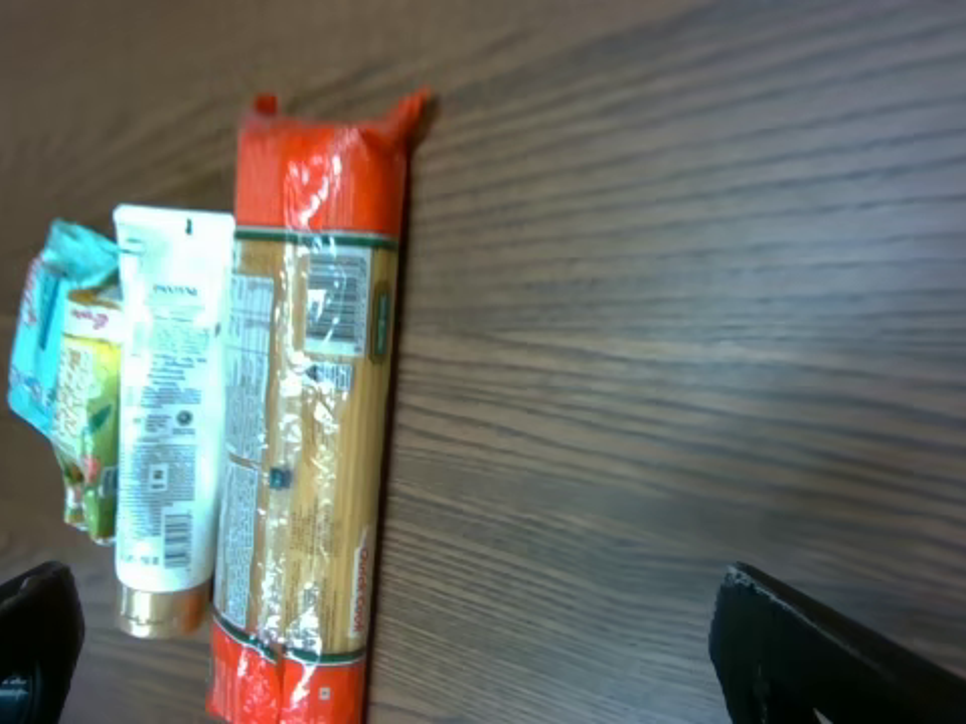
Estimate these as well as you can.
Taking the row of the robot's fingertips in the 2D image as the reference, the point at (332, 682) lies below it.
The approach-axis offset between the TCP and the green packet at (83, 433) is 0.216 m.
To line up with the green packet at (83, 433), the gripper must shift left.
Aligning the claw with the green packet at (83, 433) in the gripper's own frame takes 0.161 m left and 0.103 m down.
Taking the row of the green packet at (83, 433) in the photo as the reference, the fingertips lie below it.
